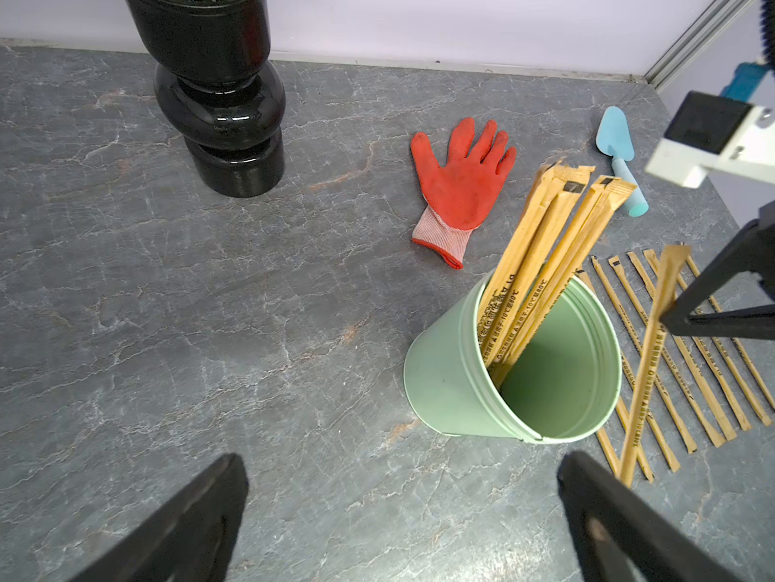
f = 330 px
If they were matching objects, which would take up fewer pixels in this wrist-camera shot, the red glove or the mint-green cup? the red glove
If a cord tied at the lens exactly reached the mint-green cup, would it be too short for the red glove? yes
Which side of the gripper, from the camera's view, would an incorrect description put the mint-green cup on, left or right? left
